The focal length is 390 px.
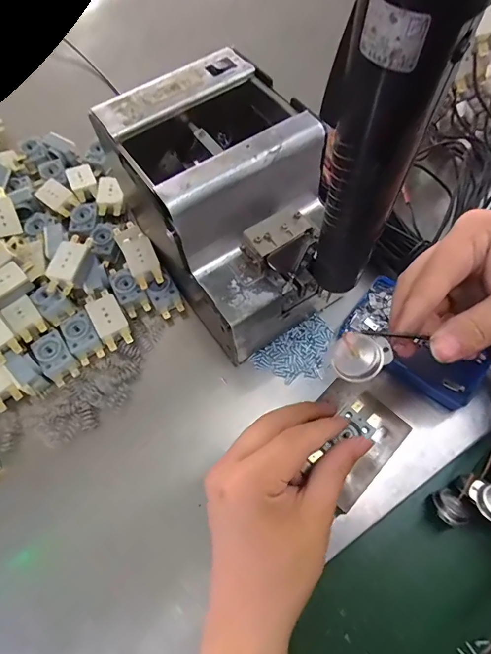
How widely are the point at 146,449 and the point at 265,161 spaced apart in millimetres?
249

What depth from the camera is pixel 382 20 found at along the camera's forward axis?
12.0 cm

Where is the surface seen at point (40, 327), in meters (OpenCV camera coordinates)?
(-0.184, 0.001, 0.348)

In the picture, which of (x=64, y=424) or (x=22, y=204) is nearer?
(x=64, y=424)

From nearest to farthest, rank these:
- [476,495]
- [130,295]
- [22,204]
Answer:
[476,495] → [130,295] → [22,204]

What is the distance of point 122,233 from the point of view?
0.390 metres

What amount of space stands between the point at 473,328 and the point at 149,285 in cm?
25.9

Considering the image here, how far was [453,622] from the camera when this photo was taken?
0.906ft

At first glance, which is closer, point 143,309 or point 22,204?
point 143,309

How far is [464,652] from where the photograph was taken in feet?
0.863

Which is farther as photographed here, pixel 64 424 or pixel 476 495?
pixel 64 424

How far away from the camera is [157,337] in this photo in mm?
366

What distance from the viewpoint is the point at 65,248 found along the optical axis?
13.73 inches

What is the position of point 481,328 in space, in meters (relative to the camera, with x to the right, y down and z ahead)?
(0.127, 0.001, 0.209)

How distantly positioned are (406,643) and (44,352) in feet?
1.165

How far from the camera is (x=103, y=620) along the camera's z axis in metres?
0.263

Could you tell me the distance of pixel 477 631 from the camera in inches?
10.71

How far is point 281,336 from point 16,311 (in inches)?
9.53

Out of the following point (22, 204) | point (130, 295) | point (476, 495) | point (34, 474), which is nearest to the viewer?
point (476, 495)

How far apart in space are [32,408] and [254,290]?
0.712ft

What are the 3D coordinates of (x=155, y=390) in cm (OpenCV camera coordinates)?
(-8.3, 5.9, 35.7)

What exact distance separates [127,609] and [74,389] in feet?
0.555

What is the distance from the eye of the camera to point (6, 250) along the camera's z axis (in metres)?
0.365
